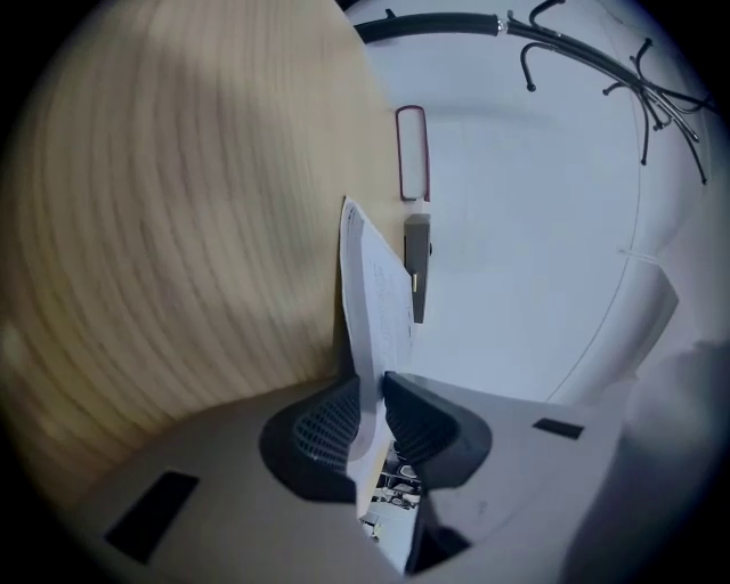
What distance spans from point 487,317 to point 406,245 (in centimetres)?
91.4

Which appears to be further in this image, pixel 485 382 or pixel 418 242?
pixel 485 382

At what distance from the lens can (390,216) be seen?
212 mm

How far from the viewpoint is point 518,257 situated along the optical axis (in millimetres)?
716

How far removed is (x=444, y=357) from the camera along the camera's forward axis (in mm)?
1156

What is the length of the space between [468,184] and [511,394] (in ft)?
5.46

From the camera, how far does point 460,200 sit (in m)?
0.71

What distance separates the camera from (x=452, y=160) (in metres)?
0.64

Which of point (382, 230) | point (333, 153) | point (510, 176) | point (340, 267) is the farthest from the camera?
point (510, 176)

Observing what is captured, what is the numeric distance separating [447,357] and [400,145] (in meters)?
1.28

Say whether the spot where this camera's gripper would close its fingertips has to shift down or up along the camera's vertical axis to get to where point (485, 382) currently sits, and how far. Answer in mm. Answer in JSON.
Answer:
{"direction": "down", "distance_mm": 697}

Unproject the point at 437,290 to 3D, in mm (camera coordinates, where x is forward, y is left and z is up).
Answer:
(958, -398, -1)

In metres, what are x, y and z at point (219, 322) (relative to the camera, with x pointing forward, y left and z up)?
(0.039, 0.042, -0.009)

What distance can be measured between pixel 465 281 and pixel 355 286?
37.05 inches

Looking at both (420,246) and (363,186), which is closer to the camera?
(363,186)

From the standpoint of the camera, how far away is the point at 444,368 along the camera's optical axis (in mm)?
1206

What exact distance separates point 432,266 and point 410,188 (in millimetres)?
713

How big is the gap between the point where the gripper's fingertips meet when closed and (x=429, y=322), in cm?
104.4

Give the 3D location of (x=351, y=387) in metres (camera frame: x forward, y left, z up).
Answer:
(0.091, 0.010, -0.056)

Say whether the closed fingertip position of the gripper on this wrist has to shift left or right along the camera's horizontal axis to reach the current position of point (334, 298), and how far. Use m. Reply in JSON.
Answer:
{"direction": "left", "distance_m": 0.029}

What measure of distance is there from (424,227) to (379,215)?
0.17 meters

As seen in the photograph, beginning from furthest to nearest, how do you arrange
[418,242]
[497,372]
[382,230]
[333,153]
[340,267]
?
1. [497,372]
2. [418,242]
3. [382,230]
4. [340,267]
5. [333,153]

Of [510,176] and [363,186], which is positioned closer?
[363,186]

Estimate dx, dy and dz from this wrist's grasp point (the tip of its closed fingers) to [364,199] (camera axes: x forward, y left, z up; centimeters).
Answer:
(2.6, 1.2, 13.1)

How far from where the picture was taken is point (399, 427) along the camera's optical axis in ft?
0.25

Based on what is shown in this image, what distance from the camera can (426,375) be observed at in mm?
1301

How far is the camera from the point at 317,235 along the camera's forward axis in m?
0.08
